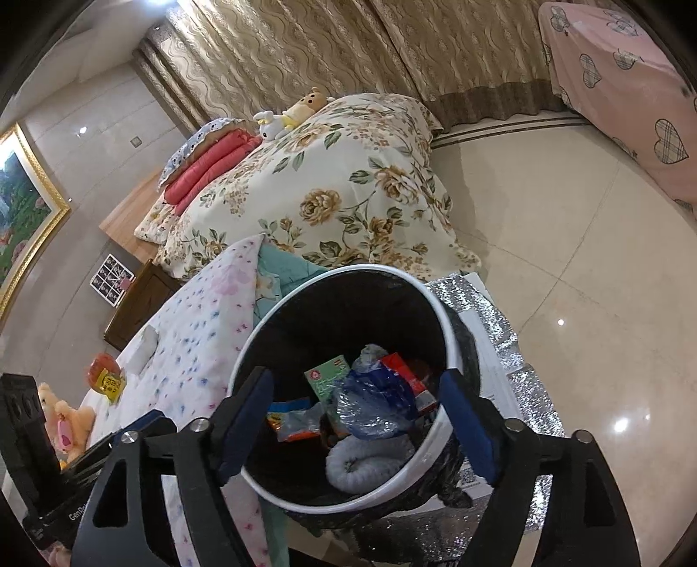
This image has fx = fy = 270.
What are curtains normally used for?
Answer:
Covering windows and blocking light
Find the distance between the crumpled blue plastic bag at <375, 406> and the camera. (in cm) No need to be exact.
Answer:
Close to 16 centimeters.
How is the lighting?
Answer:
The room is brightly lit, with lights reflecting off the shiny floor.
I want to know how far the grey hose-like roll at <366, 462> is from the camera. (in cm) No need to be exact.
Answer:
About 19 centimeters.
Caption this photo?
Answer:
A two-fingered gripper is held over an open, black-lined bin in a bedroom.
